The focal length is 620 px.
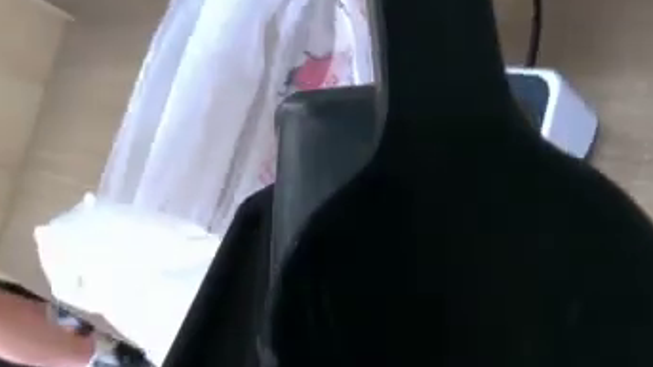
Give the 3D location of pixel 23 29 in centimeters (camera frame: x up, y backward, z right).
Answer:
(18.4, -75.4, -36.1)

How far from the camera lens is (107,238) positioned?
0.403 metres

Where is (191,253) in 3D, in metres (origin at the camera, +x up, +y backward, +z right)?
(-0.045, -0.392, -0.085)

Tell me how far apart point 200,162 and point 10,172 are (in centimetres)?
40.5

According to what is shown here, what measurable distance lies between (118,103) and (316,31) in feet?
0.916

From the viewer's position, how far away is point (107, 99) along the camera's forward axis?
707 mm

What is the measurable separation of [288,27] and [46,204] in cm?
38.1

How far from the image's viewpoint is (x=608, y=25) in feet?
1.259

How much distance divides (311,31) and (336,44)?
0.100 ft

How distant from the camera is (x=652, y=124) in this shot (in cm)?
34.6

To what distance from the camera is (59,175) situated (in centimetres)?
71.5

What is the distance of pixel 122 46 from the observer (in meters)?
0.725

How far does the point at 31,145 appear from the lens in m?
0.777

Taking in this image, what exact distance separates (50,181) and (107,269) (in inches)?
14.38

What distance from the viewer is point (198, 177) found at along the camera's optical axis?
50.1cm

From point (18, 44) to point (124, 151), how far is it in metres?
0.357

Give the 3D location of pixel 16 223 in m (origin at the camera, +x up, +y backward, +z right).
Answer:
(-0.048, -0.743, -0.374)

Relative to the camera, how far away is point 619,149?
0.352 metres
